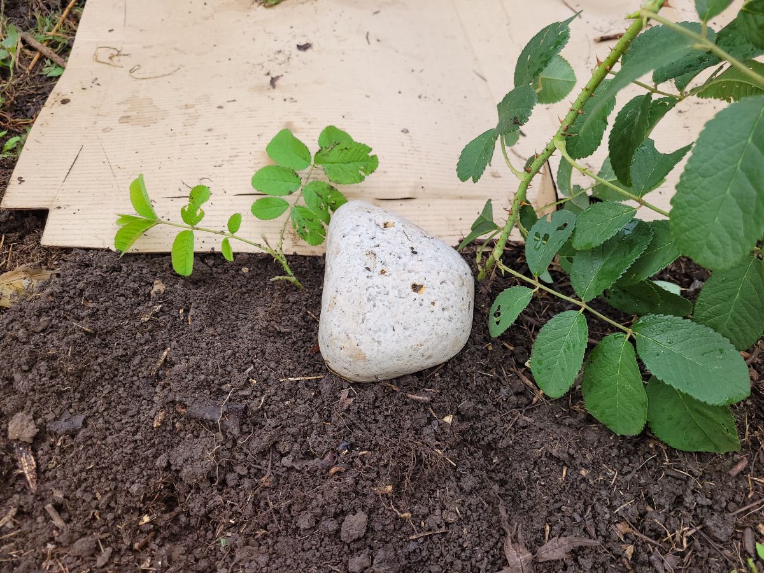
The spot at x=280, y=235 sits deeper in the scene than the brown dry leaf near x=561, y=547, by 9.1 cm.
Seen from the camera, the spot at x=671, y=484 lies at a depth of 38.4 cm.
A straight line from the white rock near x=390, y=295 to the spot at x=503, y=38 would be 29.6 cm long.
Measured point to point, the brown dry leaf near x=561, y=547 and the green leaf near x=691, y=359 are 11.6 cm apart.
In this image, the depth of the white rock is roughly 38.8 cm.
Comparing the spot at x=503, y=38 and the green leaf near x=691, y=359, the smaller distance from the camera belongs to the green leaf near x=691, y=359.
